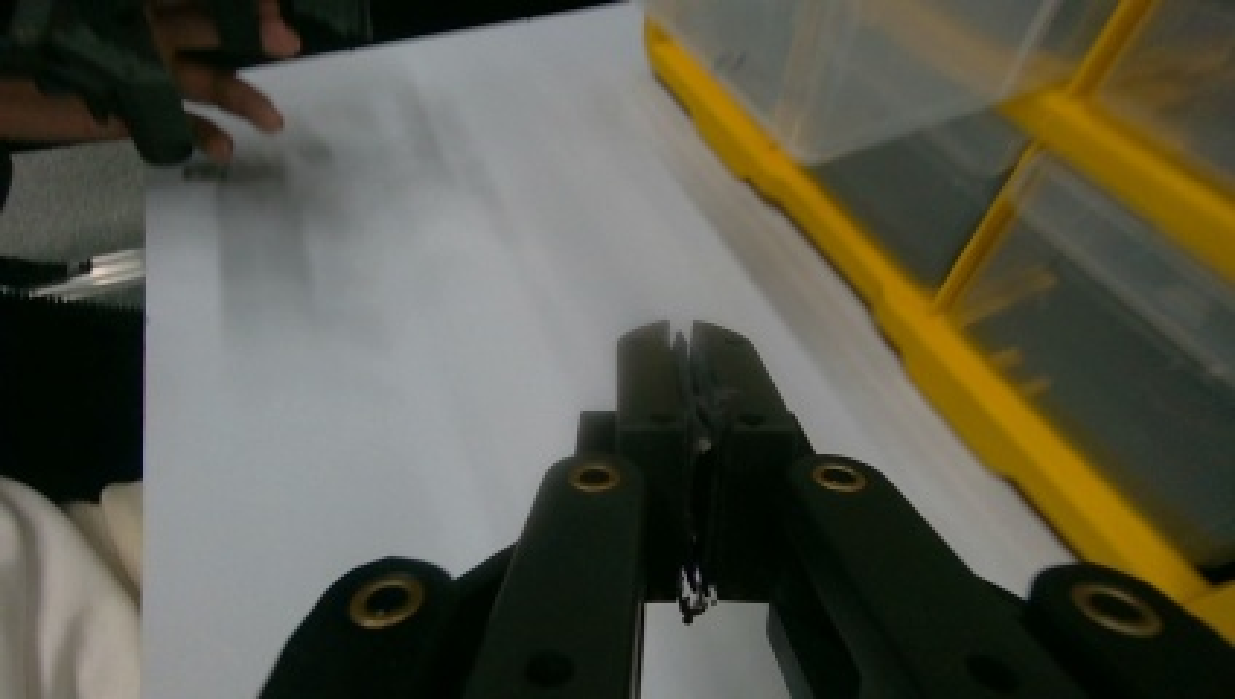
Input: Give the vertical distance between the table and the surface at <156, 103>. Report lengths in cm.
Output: about 10.6 cm
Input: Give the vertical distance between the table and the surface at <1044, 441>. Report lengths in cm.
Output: about 2.6 cm
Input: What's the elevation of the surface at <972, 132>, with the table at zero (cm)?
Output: about 9.8 cm
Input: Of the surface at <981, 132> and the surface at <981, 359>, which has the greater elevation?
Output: the surface at <981, 132>
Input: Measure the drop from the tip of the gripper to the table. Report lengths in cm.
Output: about 12.7 cm
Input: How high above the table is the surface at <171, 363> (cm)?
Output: about 0.0 cm
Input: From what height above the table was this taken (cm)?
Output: about 22.1 cm
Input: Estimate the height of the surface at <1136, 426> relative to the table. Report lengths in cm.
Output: about 5.0 cm
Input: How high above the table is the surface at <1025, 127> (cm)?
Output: about 11.0 cm
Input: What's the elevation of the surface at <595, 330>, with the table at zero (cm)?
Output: about 0.0 cm
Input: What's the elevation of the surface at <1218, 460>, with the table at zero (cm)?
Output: about 6.2 cm
